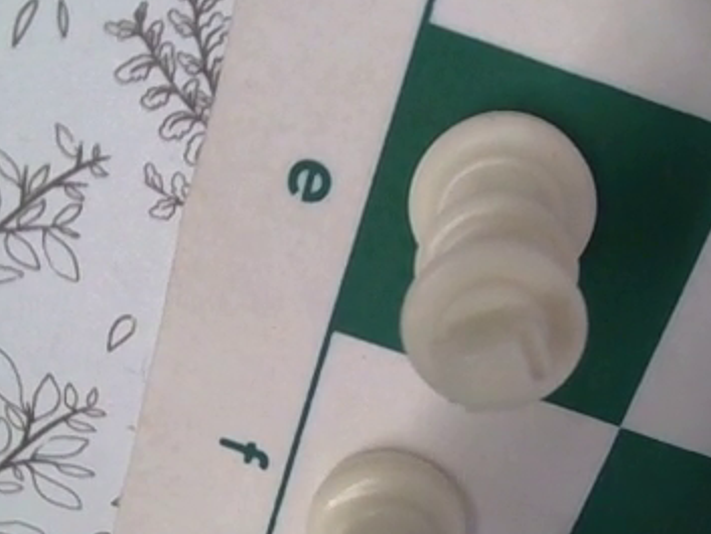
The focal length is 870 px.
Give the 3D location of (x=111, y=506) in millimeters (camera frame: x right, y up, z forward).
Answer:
(-33, -33, 119)

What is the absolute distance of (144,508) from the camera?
11.6cm

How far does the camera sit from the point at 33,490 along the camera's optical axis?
12.0 centimetres

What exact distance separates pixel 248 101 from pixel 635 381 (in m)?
0.055

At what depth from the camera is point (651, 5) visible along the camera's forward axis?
0.088 metres

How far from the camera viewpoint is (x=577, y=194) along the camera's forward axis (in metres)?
0.089

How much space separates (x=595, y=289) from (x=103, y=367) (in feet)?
0.204

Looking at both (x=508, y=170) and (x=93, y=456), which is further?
(x=93, y=456)

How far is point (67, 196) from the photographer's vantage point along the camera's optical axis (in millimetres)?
106

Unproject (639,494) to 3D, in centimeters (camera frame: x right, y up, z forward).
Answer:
(3.6, -2.9, 10.5)

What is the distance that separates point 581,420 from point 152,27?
0.067 m

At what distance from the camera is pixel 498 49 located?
0.092 m

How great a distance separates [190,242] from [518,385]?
55 mm

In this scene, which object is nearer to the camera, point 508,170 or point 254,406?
point 508,170

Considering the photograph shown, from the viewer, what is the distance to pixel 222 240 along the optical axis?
103mm

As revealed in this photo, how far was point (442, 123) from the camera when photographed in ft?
0.312

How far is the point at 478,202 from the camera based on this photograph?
0.251 feet

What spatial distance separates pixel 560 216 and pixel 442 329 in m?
0.033

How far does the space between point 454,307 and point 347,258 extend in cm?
4.3

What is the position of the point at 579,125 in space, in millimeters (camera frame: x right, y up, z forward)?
(24, 15, 93)
